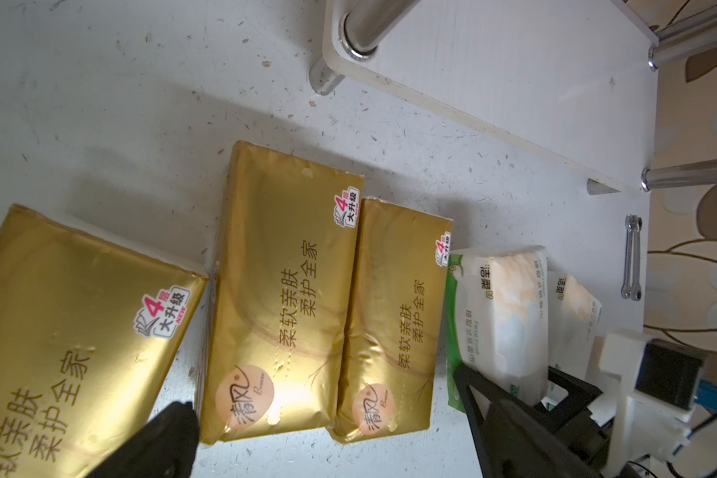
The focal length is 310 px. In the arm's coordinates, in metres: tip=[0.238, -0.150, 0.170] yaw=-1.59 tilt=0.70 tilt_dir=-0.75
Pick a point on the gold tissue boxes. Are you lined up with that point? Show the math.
Gold tissue boxes: at (284, 294)
Going straight down, the gripper lands at: (267, 347)
Error right in the picture ≈ 0.009 m
Error up in the picture ≈ 0.027 m
Picture right, in the arm's axes = (cos(yaw), sin(yaw)) = (cos(-1.59), sin(-1.59)) = (-0.019, -1.000)
Picture up, in the arm's axes = (-sin(yaw), cos(yaw)) = (1.000, -0.019)
Move = error right × picture right + error up × picture up = 0.009 × (-0.019, -1.000) + 0.027 × (1.000, -0.019) = (0.027, -0.010) m
Target = tip + move = (0.238, -0.150) + (0.027, -0.010) = (0.265, -0.160) m
Distance to move = √(0.027² + (-0.010)²) = 0.029 m
Lined up (within 0.02 m)? 0.029 ≥ 0.02, so no
